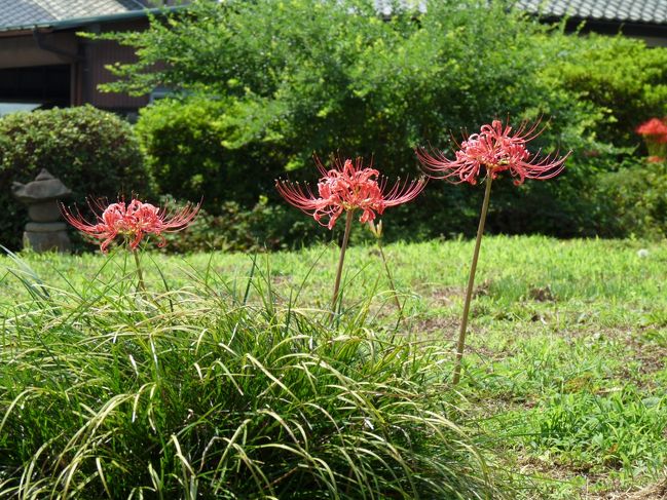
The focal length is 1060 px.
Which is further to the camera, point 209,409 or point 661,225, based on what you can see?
point 661,225

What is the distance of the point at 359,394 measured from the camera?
3.00 metres

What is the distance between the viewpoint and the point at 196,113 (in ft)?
41.9

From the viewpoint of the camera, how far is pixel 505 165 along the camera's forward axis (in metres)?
3.95

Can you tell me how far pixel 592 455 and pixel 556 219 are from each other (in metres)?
7.62

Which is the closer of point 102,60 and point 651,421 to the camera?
point 651,421

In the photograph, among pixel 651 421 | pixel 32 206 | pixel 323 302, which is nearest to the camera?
pixel 651 421

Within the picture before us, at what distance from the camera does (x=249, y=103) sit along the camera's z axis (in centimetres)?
1216

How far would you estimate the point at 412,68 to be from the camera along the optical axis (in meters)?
11.5

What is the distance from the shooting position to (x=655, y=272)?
8.43 metres

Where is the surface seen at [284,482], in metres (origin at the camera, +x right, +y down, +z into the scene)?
(-0.14, 0.66, 3.02)

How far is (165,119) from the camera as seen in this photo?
12.6 meters

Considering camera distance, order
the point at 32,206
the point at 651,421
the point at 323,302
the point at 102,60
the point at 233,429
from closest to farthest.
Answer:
the point at 233,429
the point at 651,421
the point at 323,302
the point at 32,206
the point at 102,60

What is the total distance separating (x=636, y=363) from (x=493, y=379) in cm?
88

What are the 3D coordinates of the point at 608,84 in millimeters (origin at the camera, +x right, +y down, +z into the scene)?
(3890, -2337, 14998)

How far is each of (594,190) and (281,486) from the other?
32.7ft

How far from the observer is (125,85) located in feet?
44.8

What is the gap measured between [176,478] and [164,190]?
10158mm

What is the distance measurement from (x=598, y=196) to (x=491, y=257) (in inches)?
139

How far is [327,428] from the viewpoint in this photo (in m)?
3.09

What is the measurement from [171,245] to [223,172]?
77.7 inches

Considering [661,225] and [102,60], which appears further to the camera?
[102,60]

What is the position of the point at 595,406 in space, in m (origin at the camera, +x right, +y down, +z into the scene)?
(1.20, 0.72, 4.86)
